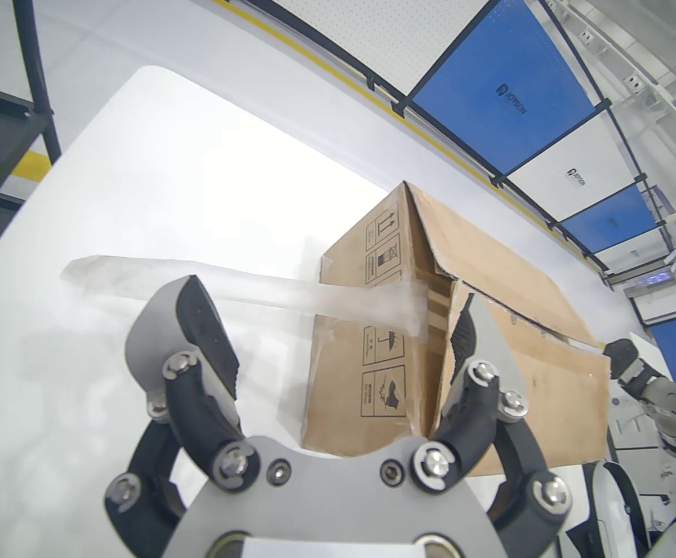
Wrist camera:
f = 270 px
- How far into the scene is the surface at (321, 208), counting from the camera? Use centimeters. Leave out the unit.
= 42.2
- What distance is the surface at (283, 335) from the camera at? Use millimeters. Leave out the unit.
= 306
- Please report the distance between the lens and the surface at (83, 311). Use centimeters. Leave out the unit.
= 21.5
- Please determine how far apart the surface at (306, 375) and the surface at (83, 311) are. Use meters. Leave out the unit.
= 0.216
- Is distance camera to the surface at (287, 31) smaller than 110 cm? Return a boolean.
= false
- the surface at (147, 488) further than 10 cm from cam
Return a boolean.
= false
